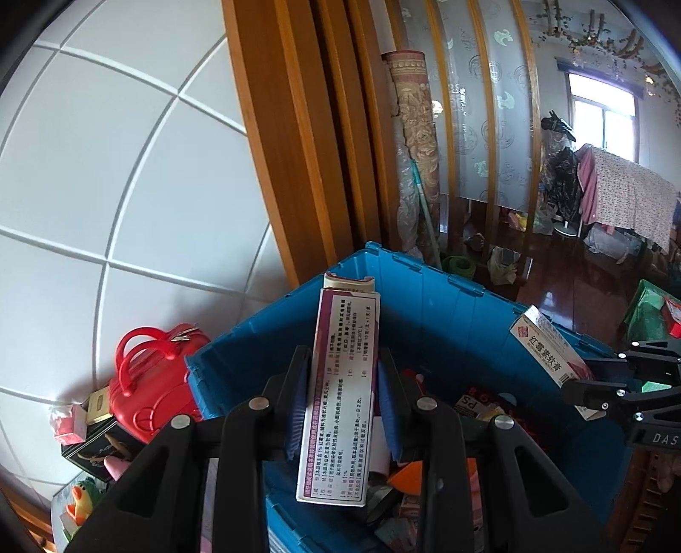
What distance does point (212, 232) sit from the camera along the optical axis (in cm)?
61.5

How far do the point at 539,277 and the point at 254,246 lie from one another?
239.0cm

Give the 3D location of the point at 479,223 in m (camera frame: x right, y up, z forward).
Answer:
(0.917, 0.427, 1.507)

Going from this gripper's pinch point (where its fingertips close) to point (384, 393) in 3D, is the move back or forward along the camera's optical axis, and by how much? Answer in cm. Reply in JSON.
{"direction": "back", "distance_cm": 3.7}

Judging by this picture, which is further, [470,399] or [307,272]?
[307,272]

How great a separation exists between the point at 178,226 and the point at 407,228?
80.6 centimetres

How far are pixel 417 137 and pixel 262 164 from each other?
0.677 meters

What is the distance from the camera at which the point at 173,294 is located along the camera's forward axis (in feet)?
1.894

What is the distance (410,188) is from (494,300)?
74.4 cm

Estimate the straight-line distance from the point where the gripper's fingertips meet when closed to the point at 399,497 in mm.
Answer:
337

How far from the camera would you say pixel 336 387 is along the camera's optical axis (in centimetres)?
10.4

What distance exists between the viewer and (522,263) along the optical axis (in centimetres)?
108.4

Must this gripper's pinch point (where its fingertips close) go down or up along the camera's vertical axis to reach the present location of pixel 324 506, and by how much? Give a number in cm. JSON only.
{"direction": "down", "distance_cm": 26.0}

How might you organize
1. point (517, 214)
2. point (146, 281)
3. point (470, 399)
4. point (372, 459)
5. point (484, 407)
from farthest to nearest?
point (517, 214) → point (146, 281) → point (470, 399) → point (484, 407) → point (372, 459)

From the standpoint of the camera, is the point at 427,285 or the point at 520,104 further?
the point at 520,104

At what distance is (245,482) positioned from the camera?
0.048 m

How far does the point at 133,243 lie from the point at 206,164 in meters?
0.262

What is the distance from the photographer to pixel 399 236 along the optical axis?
3.293ft

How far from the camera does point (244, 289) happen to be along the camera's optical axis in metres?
0.747

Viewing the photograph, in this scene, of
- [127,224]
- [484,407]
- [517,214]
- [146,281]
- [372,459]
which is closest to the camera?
[372,459]

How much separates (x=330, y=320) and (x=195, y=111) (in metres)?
0.655

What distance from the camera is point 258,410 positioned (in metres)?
0.076

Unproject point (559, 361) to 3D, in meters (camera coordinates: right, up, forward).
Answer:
(0.147, -0.049, 0.124)

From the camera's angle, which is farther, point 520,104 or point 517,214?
point 517,214

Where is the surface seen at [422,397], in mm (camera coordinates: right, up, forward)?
(28, -38, 82)

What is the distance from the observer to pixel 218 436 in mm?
68

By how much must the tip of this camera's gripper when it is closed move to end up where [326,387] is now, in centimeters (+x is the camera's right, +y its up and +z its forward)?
(-0.6, -0.6, -2.7)
